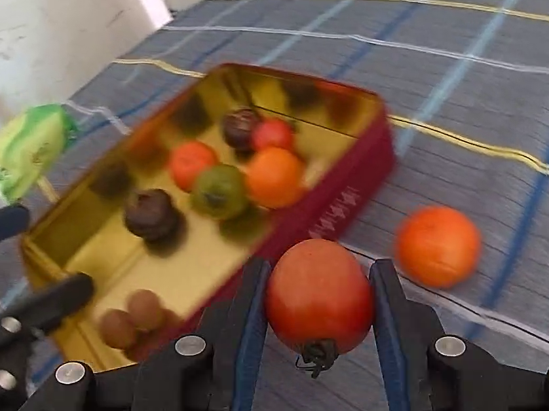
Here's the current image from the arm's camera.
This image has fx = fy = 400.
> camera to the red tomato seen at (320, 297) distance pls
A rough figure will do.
Roughly 99 millimeters
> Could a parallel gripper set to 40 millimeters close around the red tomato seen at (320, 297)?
Yes
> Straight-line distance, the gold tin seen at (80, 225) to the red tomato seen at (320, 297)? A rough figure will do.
Roughly 263 millimeters
